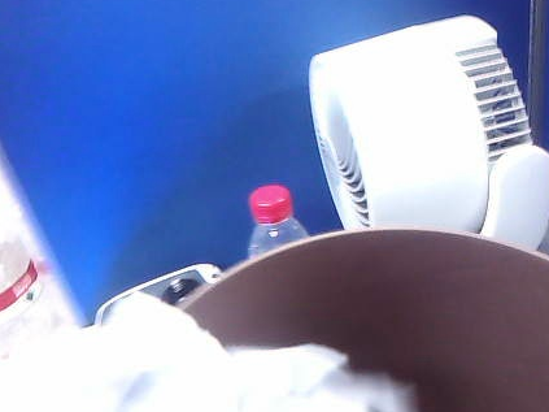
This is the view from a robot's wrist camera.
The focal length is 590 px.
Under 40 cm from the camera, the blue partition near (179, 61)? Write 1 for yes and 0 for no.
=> 0
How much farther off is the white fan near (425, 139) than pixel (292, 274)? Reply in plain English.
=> Close to 17 cm.
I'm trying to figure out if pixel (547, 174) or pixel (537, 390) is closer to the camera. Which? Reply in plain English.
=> Looks like pixel (537, 390).
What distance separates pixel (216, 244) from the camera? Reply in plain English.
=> 69 cm, roughly.
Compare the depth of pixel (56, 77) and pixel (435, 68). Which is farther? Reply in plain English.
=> Pixel (56, 77) is more distant.
